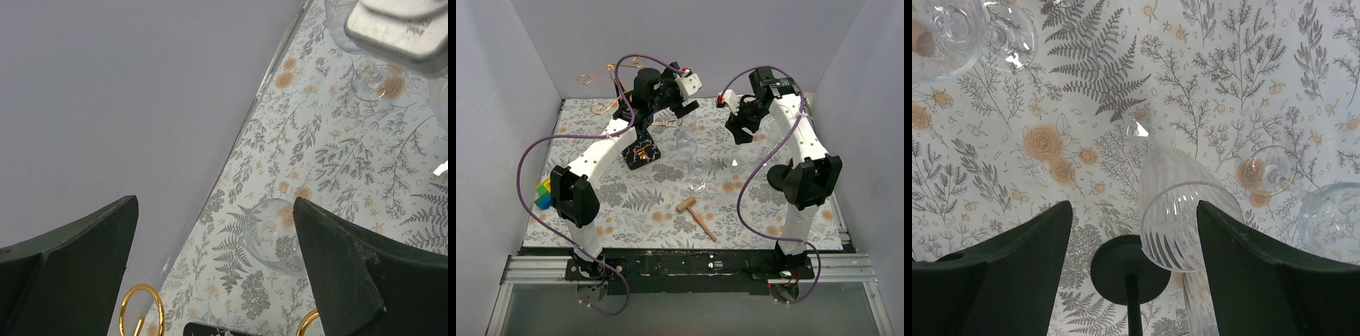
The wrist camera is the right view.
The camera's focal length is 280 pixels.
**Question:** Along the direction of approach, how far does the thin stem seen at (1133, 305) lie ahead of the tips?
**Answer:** approximately 0.8 centimeters

